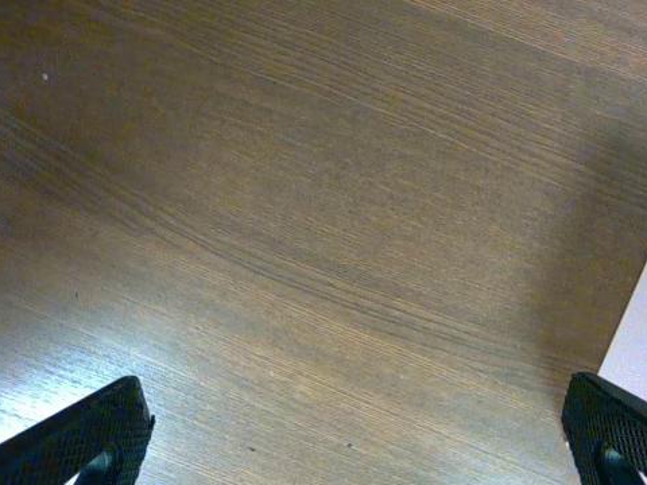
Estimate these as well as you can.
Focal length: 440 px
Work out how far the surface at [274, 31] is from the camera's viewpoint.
39.3 centimetres
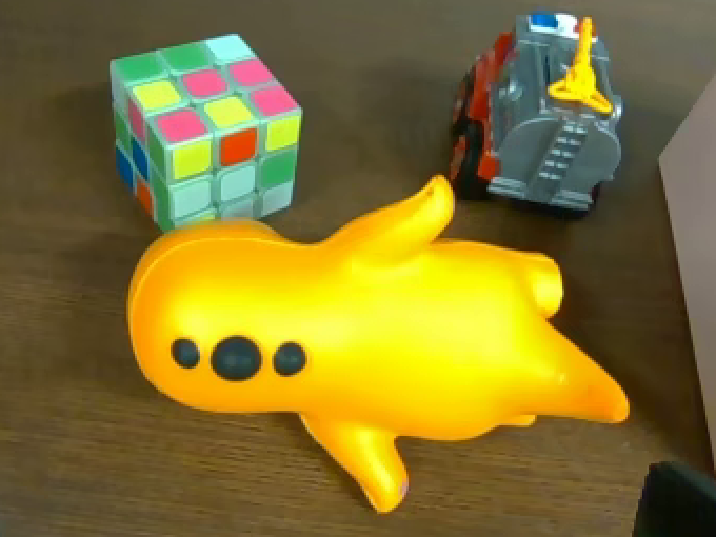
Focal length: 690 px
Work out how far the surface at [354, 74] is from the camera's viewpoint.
37.6 centimetres
